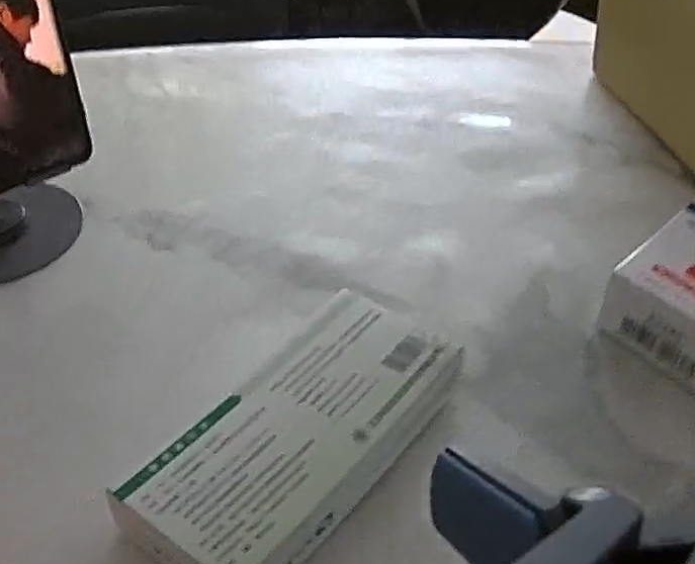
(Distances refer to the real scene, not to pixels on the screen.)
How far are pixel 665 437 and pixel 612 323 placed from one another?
0.053m

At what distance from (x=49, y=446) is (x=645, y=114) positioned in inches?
14.98

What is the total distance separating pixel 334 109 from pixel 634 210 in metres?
0.182

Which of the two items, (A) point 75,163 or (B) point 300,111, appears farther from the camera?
(B) point 300,111

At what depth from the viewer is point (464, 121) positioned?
0.432 meters

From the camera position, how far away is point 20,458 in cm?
22.8

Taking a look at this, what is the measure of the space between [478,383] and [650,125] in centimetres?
24.7

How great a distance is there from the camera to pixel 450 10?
98.1 cm

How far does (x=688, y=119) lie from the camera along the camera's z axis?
0.386 metres

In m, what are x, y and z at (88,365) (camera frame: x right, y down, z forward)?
(-0.094, 0.031, 0.265)

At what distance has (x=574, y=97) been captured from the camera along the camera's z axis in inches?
18.34

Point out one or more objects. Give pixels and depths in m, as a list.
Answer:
- pale marble counter (295, 153): 0.396 m

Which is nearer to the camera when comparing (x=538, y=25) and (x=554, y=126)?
(x=554, y=126)

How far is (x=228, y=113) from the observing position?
430 millimetres

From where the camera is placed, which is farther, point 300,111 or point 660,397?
point 300,111

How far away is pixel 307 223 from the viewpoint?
34.3cm

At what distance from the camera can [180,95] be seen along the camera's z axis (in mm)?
449

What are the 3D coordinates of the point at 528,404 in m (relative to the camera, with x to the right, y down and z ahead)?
(0.066, 0.043, 0.263)
